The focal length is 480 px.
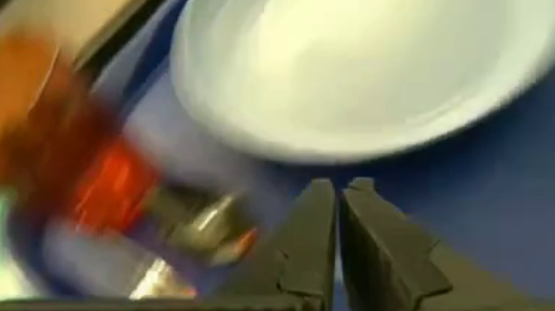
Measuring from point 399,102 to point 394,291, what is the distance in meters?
0.215

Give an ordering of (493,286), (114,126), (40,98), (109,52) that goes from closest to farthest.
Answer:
(493,286) → (40,98) → (114,126) → (109,52)

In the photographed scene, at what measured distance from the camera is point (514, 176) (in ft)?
0.759

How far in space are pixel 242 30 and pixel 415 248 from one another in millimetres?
276

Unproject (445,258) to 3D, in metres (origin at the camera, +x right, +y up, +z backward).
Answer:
(0.024, -0.015, -0.068)

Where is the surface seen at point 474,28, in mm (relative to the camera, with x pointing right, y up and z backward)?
(117, 75, -274)

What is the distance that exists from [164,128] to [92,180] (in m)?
0.072

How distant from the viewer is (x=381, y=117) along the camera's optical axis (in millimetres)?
268

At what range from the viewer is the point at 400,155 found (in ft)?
0.844

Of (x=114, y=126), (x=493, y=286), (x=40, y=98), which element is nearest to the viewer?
(x=493, y=286)

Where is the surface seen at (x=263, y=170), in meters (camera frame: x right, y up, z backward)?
(-0.008, -0.008, -0.282)

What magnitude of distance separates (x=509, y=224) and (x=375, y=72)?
114 millimetres

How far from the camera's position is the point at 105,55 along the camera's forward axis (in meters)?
0.382

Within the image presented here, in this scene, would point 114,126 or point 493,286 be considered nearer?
point 493,286

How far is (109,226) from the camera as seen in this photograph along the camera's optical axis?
0.292m

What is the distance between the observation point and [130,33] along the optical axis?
0.387 meters

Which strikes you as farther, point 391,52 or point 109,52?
point 109,52

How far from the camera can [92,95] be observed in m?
0.258

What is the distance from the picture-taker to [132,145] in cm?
29.0

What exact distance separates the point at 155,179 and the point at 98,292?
0.072 metres

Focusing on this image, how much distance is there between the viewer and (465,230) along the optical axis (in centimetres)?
22.8

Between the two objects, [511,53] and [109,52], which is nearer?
[511,53]

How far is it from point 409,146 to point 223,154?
0.119 m
